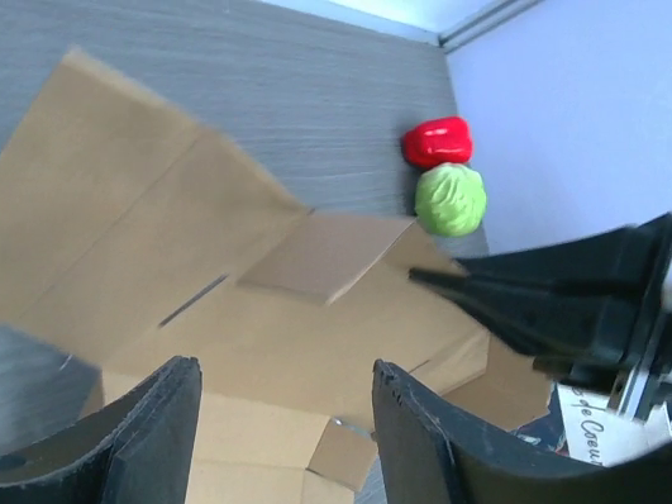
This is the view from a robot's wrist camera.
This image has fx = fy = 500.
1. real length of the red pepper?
9.1 cm
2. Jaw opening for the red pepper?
5.6 cm
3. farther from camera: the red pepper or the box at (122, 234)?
the red pepper
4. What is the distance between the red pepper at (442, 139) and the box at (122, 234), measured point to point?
53.8 cm
